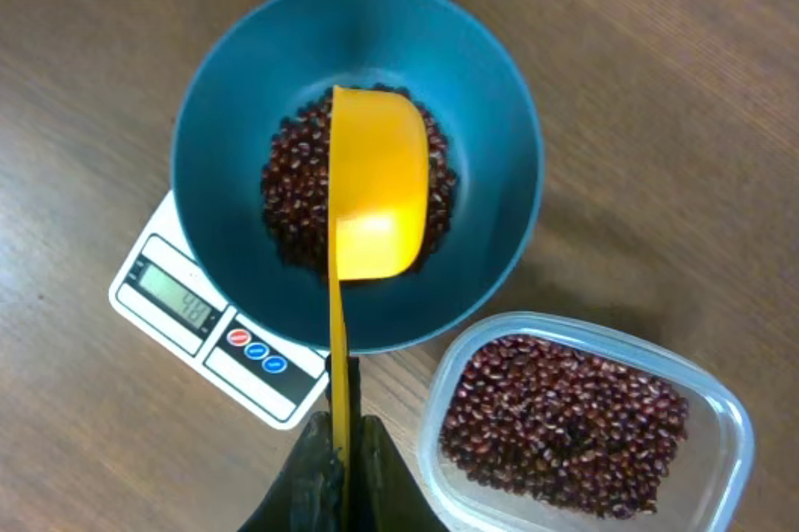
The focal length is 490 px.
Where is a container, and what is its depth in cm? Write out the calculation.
Position in the image: (698, 494)
Endpoints: (424, 418), (750, 429)
Size in pixels = sqrt((750 - 424)**2 + (429 - 418)**2) = 326 px
True size ~ 16.2 cm
Distance = focal length * true size / size in pixels = 490 * 16.2 / 326 = 24.3 cm
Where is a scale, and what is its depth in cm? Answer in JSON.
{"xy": [258, 366], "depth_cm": 31.6}
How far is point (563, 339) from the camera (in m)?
0.250
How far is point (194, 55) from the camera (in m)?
0.326
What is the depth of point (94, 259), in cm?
33.9
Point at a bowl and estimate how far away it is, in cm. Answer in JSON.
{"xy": [332, 35], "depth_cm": 25.1}
